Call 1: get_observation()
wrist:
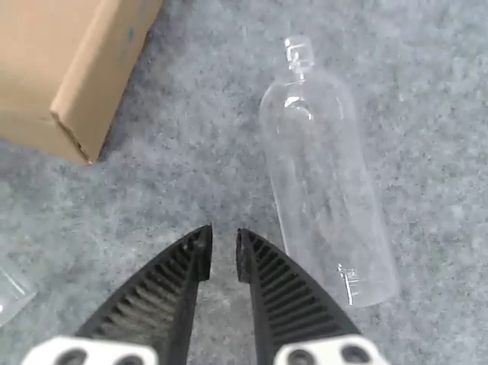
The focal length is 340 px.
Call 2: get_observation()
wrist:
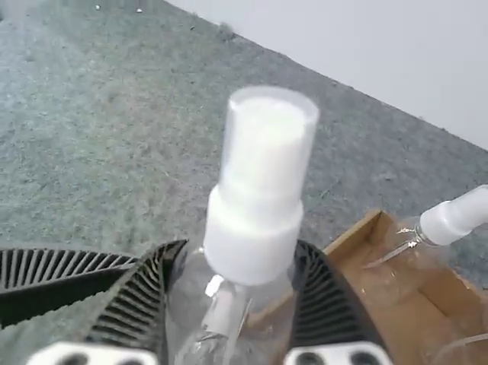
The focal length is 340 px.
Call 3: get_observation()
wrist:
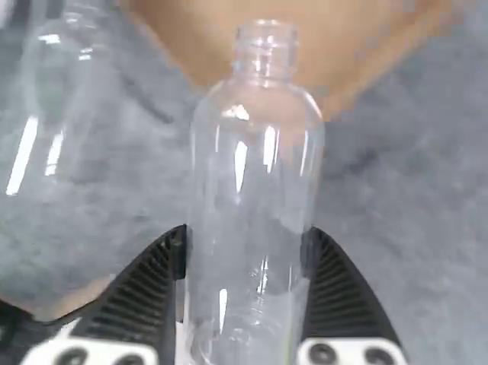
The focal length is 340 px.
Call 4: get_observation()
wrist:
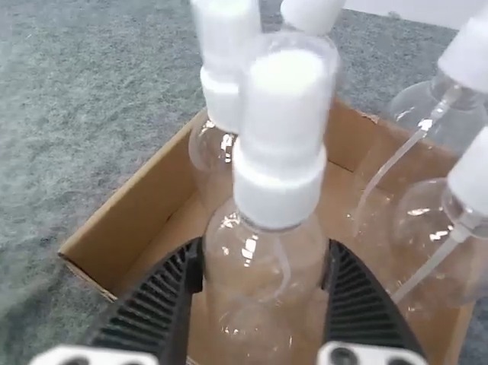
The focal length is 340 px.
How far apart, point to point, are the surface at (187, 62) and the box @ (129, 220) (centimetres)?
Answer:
21.5
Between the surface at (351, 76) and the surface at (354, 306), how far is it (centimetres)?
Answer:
29.6
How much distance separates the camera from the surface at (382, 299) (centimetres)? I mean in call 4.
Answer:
9.6
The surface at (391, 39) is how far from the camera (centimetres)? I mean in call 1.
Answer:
20.1
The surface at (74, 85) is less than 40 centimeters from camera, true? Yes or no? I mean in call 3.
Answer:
Yes.
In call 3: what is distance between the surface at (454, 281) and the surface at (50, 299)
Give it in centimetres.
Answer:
30.6
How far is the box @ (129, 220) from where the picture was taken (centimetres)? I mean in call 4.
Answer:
20.6
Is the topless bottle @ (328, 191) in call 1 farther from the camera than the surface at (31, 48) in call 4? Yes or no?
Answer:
No.
